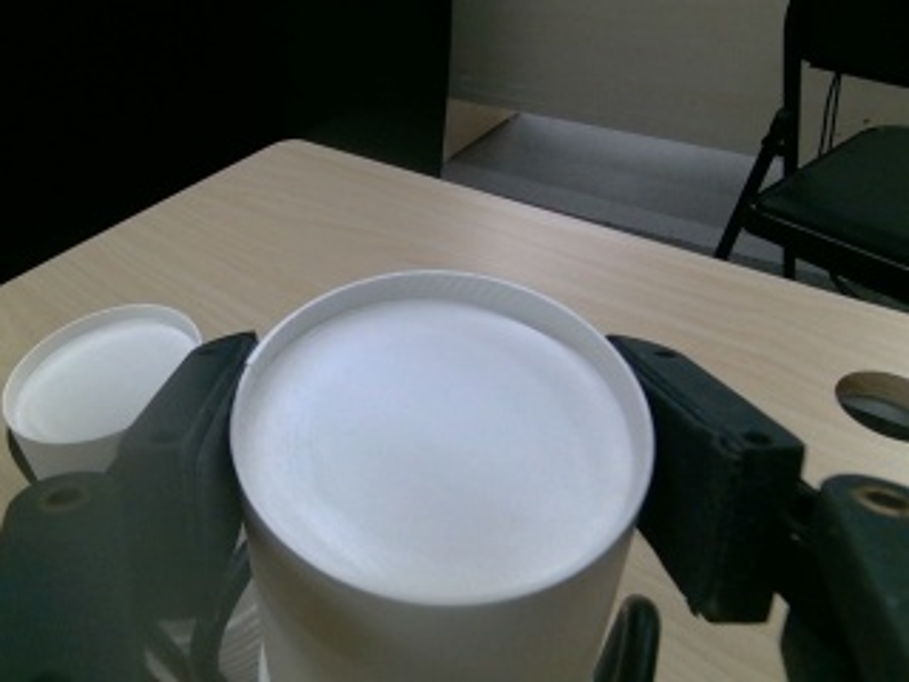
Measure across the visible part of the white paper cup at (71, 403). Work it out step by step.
True span ≈ 5.4 cm
Edge pixels: (29, 461), (144, 306)
Span in pixels = √((144 - 29)² + (461 - 306)²) = 193 px
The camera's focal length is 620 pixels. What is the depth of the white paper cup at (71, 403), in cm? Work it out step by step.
Depth = focal length · true span / span in pixels = 620 · 5.4 / 193 = 17.3 cm
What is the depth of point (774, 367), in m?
0.34
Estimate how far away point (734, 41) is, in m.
1.28
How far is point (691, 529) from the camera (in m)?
0.08
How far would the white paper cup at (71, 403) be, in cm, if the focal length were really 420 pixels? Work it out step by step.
Depth = focal length · true span / span in pixels = 420 · 5.4 / 193 = 11.8 cm
